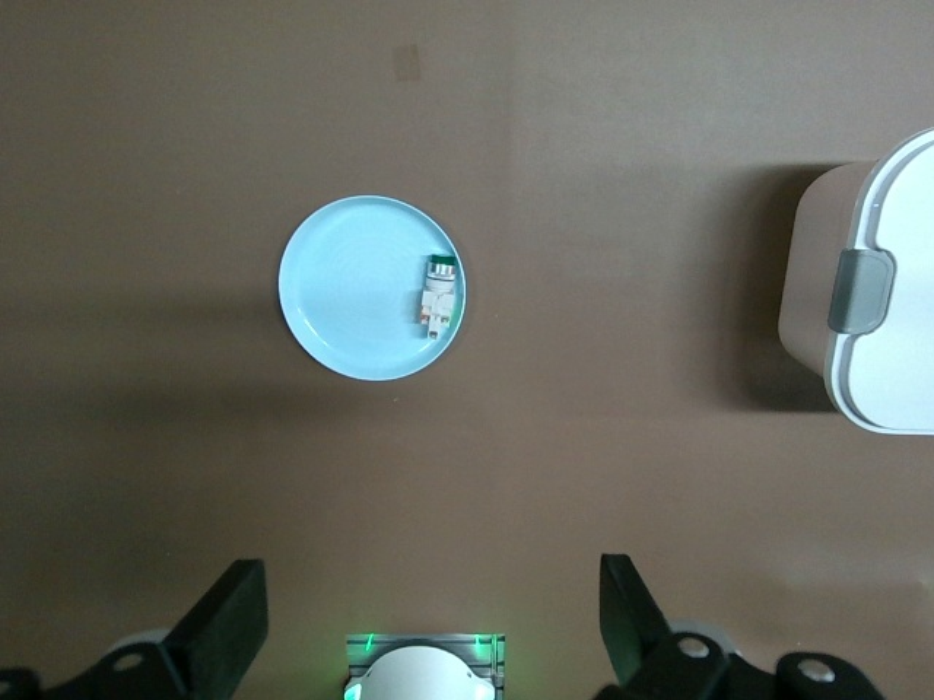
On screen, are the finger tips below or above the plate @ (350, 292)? Below
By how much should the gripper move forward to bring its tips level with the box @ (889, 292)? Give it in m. Approx. 0.269 metres
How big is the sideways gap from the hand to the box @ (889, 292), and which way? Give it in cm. Right: 32.6 centimetres
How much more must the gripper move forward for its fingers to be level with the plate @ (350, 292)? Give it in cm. Approx. 42.0 centimetres
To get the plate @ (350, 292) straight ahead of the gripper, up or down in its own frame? Up
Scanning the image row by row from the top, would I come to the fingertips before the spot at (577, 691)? Yes
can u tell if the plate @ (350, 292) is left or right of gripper Left
